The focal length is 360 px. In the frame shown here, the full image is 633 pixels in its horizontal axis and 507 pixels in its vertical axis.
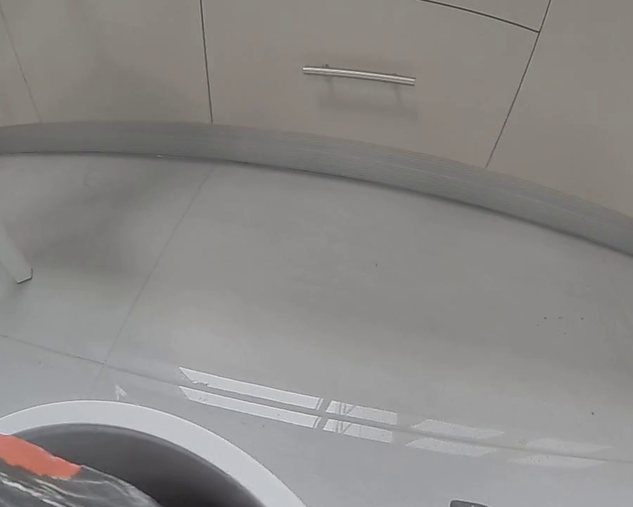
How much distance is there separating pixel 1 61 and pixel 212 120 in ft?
1.48

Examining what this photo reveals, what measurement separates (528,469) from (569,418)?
106 mm

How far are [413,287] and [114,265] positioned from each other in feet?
1.49

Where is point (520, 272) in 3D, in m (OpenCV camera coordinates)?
(0.346, 0.022, 0.588)

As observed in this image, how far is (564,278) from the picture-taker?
0.59 metres

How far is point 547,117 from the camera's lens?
0.50m

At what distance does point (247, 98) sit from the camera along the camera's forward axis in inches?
22.35

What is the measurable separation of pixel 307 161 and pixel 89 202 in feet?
1.39

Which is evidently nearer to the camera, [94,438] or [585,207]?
[94,438]

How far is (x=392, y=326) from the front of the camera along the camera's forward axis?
482 mm

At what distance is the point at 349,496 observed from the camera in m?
0.32

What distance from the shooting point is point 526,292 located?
0.56m

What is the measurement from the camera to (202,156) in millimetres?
728

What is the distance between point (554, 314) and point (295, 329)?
1.364 ft

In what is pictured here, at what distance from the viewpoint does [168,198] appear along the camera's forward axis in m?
0.64

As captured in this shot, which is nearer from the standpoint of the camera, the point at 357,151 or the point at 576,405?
the point at 576,405

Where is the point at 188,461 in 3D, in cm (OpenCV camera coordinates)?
(-5.1, 8.3, 12.6)

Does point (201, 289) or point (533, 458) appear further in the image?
point (201, 289)

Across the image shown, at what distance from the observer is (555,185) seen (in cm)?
56.7

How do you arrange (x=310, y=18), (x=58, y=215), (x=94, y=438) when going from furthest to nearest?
(x=58, y=215) → (x=310, y=18) → (x=94, y=438)

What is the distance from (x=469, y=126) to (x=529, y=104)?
0.304 feet

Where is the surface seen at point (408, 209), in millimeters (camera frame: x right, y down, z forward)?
(167, -82, 670)

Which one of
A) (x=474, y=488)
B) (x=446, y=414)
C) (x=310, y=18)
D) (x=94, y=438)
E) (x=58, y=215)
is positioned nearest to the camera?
(x=94, y=438)
